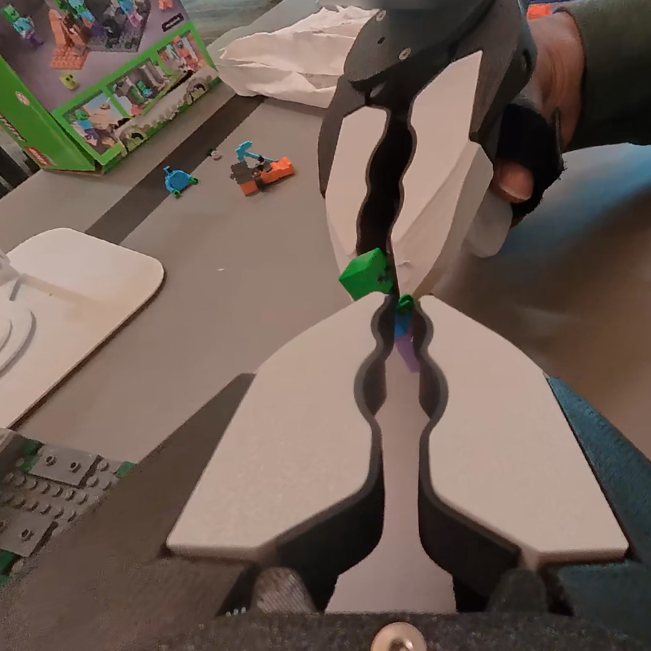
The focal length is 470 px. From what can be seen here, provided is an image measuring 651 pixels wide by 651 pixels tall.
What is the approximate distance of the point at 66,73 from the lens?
0.444 metres

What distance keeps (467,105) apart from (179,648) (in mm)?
157

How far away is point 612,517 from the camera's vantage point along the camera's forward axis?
0.061 meters

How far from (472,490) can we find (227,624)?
3.7 centimetres

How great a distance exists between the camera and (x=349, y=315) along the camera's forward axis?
115 millimetres

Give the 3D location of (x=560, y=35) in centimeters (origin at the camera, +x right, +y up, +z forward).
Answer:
(11.7, 14.3, 21.4)

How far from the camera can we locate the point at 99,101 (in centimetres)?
46.6

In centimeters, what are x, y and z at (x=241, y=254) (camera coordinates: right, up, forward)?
(-5.2, 4.8, 33.6)

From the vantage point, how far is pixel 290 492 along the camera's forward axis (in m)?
0.072

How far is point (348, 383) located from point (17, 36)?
464 millimetres

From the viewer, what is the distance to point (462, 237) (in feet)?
0.478

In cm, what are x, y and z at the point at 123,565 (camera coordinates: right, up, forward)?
(-2.5, -3.1, 6.5)

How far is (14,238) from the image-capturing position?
44.6 cm

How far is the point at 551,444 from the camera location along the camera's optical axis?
7.3 cm

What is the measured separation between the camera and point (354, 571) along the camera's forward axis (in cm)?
18.0

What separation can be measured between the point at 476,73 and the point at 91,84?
41.6cm

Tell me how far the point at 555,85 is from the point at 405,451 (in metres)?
0.188
